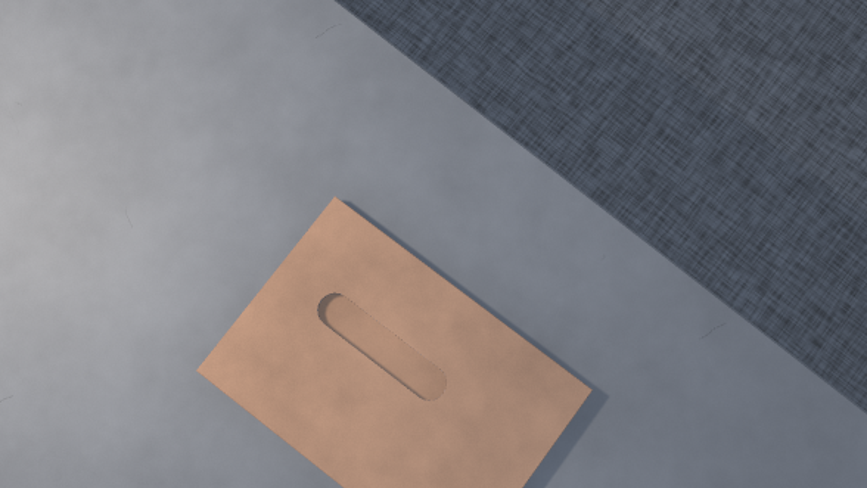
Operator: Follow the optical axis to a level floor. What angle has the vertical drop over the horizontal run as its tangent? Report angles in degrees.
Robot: 80
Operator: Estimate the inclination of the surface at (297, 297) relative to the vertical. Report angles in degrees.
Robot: 90
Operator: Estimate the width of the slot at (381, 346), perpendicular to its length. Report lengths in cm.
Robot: 2
